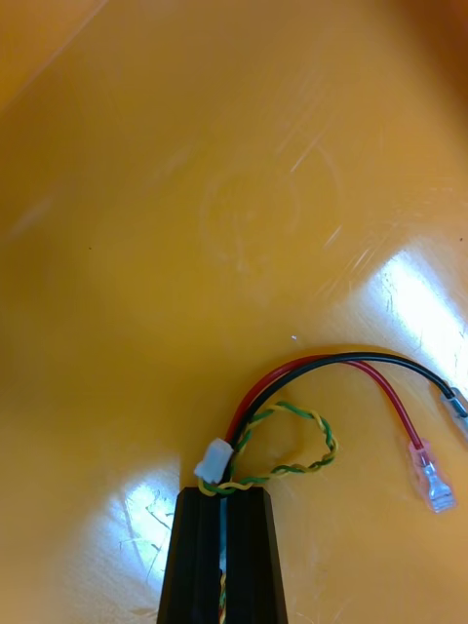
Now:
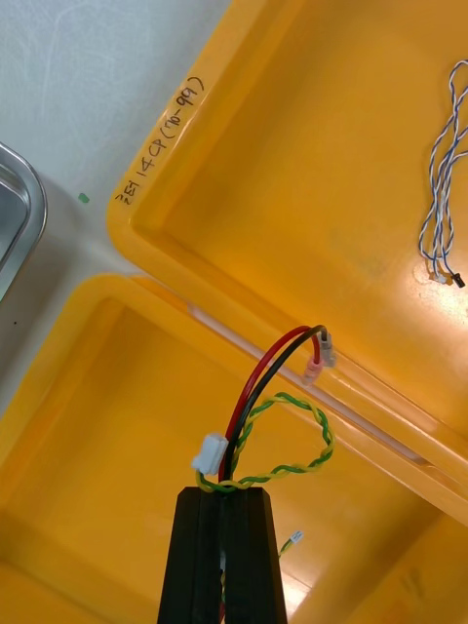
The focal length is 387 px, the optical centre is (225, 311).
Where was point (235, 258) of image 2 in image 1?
out of view
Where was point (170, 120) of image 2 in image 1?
out of view
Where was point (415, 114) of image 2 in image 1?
out of view
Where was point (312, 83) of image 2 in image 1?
out of view
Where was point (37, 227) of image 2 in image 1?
out of view
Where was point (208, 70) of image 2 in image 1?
out of view
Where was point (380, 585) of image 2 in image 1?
out of view
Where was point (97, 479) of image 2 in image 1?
out of view
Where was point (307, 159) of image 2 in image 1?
out of view
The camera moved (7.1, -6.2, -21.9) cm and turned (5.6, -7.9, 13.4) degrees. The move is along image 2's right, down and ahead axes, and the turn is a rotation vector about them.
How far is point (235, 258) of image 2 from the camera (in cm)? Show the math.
Match in image 1: out of view, so can't triangulate
Estimated depth ≈ 28.2 cm
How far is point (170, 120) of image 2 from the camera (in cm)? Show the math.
Match in image 1: out of view, so can't triangulate
Estimated depth ≈ 20.5 cm
